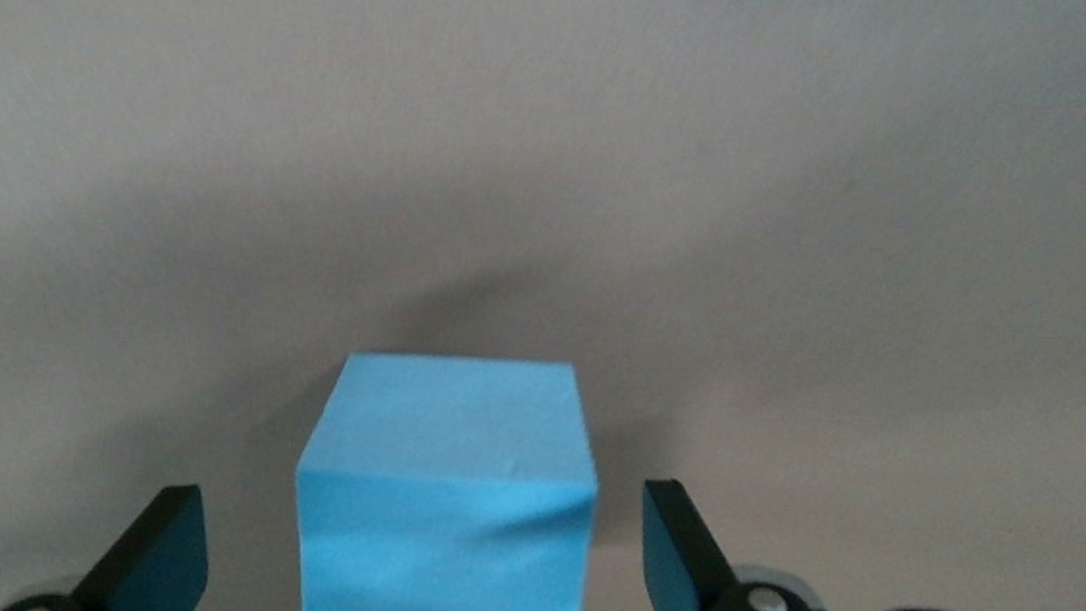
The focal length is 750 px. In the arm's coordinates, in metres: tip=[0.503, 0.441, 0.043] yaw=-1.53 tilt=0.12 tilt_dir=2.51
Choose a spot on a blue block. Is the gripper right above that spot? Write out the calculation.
Blue block: at (441, 523)
Where the gripper would land: (425, 498)
Offset right in the picture: about 0.006 m
Offset up in the picture: about 0.011 m, ignoring height (the point only appears below the landing spot because of the viewpoint)
Picture right, in the arm's axes = (cos(yaw), sin(yaw)) = (cos(-1.53), sin(-1.53)) = (0.041, -0.999)
Picture up, in the arm's axes = (-sin(yaw), cos(yaw)) = (0.999, 0.041)
Move = offset right * picture right + offset up * picture up = 0.006 * (0.041, -0.999) + 0.011 * (0.999, 0.041) = (0.011, -0.006) m
New position = tip + move = (0.503, 0.441) + (0.011, -0.006) = (0.514, 0.435) m
Length of the move = sqrt(0.011^2 + (-0.006)^2) = 0.013 m
Lined up (within 0.02 m)? 0.013 < 0.02, so yes
